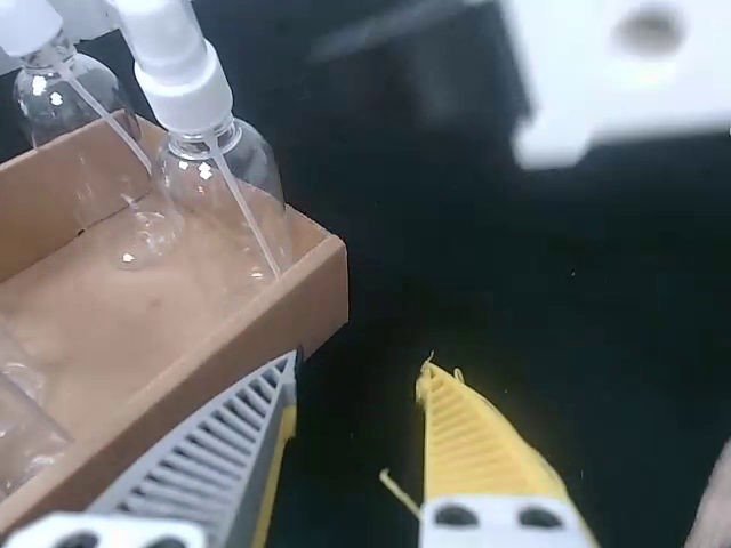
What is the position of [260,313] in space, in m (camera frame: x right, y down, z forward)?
(-0.031, 0.016, 0.178)

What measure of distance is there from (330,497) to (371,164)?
0.20 meters

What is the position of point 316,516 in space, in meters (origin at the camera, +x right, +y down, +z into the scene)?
(-0.012, 0.090, 0.187)

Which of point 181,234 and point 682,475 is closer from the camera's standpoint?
point 682,475

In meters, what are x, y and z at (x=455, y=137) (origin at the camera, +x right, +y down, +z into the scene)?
(0.068, -0.086, 0.343)

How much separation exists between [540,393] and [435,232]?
0.10m

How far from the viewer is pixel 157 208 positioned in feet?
0.96

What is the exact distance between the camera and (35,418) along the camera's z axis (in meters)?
0.21

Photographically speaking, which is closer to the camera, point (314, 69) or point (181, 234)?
point (181, 234)

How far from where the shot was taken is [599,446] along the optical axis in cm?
20.1

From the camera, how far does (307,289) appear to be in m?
0.19

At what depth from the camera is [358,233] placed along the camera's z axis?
0.936 ft

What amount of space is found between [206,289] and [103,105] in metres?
0.09

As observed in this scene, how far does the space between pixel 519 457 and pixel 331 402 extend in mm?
134

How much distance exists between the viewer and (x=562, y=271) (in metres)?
0.26

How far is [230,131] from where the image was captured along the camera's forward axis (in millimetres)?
181

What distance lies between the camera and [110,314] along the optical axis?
0.815 feet

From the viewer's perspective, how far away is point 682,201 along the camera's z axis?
290 mm

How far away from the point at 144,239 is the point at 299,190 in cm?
9.2

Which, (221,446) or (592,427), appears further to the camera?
(592,427)

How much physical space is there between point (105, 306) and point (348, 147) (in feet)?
0.58

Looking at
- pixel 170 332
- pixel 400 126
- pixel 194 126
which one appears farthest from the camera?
pixel 400 126

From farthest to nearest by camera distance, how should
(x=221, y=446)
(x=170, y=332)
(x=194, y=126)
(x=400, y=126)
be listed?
(x=400, y=126) → (x=170, y=332) → (x=194, y=126) → (x=221, y=446)
